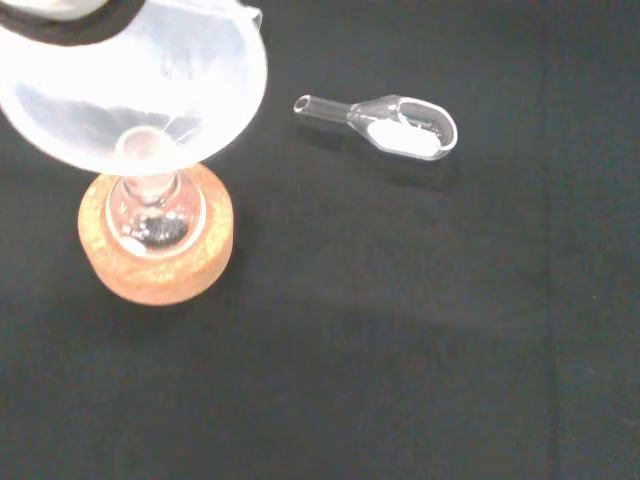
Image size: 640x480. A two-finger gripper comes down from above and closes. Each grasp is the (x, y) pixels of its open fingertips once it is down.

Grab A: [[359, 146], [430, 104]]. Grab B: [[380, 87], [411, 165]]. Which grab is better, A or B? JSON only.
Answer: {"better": "B", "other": "slips"}

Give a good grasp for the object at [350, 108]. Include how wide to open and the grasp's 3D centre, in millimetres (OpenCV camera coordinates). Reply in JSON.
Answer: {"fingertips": [[399, 164], [417, 89]], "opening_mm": 64, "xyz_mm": [57, -76, 404]}

